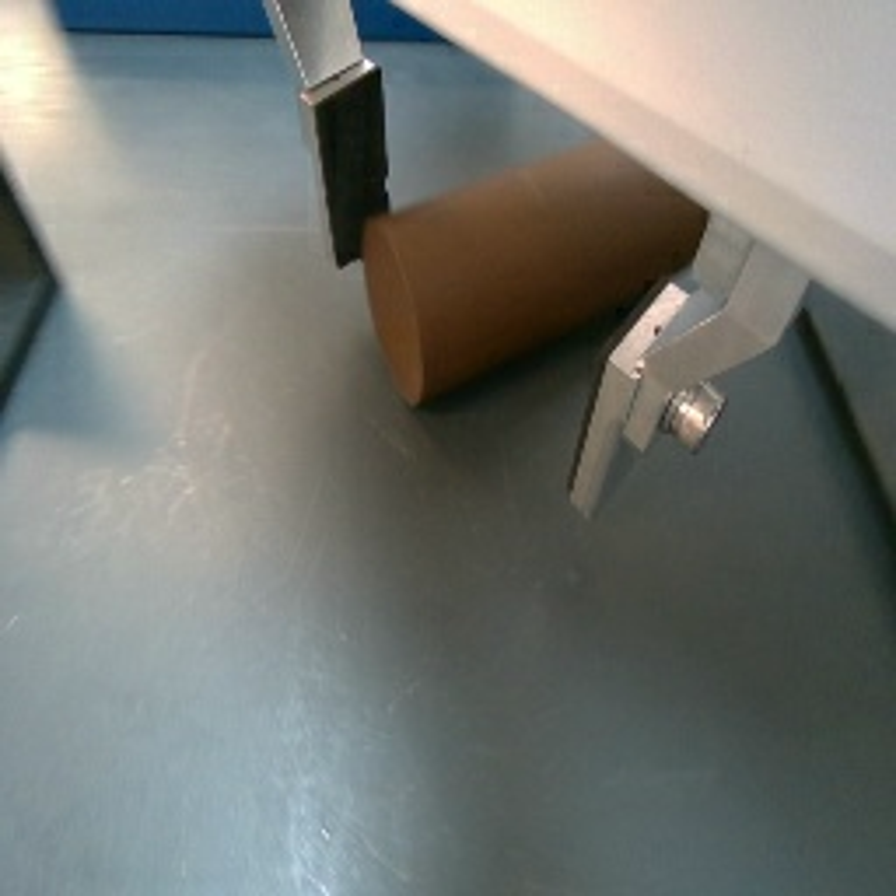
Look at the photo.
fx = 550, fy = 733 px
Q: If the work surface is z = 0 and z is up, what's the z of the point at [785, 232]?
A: approx. 8.8 cm
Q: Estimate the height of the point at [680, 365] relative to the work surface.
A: approx. 5.2 cm
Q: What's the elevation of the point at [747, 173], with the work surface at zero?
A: approx. 9.0 cm
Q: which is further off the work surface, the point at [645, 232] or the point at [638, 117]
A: the point at [638, 117]
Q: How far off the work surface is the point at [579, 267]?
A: approx. 2.9 cm
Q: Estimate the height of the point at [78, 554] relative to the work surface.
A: approx. 0.0 cm
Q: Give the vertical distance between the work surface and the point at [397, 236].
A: approx. 3.9 cm
